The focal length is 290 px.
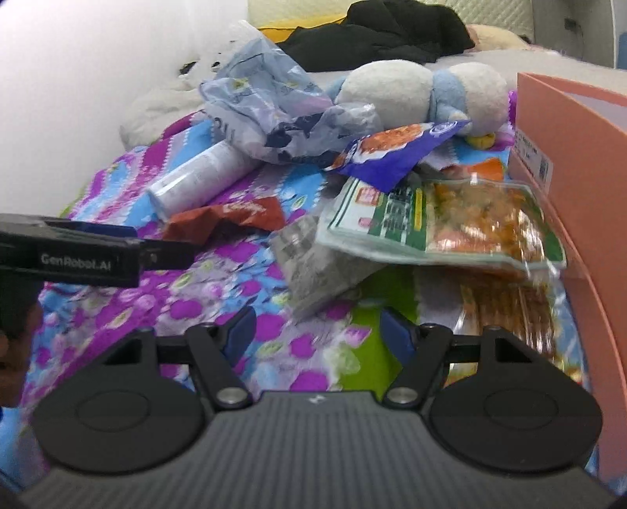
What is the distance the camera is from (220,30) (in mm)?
1514

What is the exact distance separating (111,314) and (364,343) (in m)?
0.215

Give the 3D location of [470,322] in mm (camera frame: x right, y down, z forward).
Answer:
(94, 48, 156)

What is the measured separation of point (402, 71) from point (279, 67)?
17.9 centimetres

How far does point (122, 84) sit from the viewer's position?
3.341 feet

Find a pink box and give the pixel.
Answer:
(580, 165)

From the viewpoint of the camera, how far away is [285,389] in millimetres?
143

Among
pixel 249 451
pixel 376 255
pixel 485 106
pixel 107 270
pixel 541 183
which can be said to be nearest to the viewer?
pixel 249 451

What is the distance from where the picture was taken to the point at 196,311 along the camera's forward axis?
20.0 cm

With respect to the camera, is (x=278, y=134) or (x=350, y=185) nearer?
(x=350, y=185)

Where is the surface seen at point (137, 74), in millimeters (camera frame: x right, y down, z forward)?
(-939, -881, 1115)

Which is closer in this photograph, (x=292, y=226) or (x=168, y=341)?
(x=168, y=341)

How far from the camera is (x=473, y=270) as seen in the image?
0.581 feet

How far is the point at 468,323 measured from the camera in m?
0.155

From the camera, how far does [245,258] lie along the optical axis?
0.240 meters

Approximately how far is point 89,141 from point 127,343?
130.3cm

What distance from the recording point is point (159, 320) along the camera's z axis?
0.196 metres

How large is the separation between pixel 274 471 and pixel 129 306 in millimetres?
235
